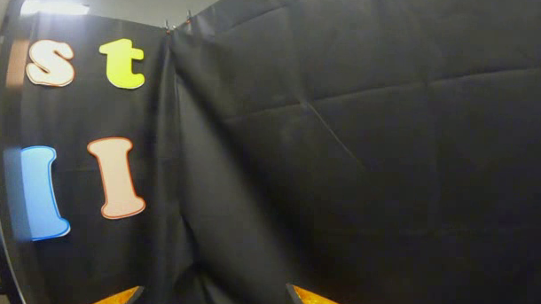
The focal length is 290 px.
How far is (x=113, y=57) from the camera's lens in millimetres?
953

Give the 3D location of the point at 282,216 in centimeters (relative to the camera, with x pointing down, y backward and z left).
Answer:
(20.7, -78.4, -3.8)

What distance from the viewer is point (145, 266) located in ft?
2.758

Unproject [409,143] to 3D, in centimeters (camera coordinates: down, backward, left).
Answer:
(-2.8, -59.4, -32.0)

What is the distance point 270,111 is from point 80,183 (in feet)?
2.095

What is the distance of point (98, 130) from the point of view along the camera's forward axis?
2.706 ft

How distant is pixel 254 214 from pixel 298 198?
16.9 cm

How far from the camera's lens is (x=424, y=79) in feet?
1.879

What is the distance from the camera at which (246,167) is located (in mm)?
868

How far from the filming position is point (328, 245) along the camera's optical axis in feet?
2.280

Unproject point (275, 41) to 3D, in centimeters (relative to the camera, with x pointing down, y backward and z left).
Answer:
(-39.2, -82.4, -2.8)

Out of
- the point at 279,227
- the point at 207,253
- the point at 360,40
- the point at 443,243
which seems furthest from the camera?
the point at 207,253

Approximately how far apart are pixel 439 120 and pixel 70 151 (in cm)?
101.7

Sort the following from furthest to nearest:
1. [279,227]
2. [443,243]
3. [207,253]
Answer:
[207,253] > [279,227] > [443,243]

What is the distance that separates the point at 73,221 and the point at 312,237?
2.304 ft

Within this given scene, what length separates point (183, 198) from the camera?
1.011m

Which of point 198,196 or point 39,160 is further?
point 198,196

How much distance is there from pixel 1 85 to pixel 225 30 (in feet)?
2.850

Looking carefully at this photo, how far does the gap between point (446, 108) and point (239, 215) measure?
2.264 ft

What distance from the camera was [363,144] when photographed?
0.660 metres

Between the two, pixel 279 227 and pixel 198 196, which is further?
pixel 198 196

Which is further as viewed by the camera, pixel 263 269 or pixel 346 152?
pixel 263 269

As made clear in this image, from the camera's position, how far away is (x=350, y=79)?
0.682m
